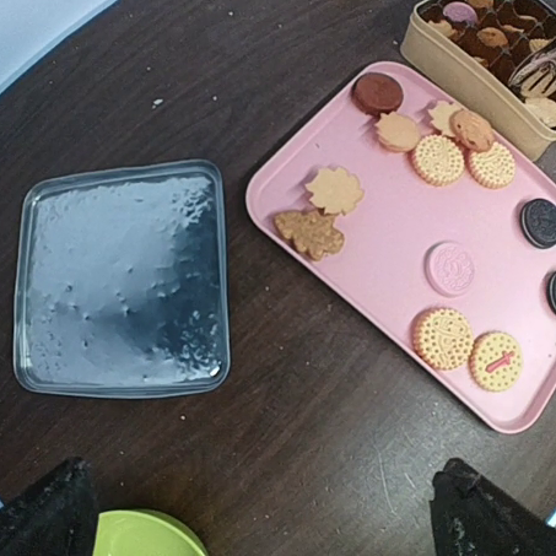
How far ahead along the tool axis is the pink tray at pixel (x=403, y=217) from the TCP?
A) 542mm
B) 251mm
B
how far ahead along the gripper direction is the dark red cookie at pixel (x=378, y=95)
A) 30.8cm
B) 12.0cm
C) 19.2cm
A
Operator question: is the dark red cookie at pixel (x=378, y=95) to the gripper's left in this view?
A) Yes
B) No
B
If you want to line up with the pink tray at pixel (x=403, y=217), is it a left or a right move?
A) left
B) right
B
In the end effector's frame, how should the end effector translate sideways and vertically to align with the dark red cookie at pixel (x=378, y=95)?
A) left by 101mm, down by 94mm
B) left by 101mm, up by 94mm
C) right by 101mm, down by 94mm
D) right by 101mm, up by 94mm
D
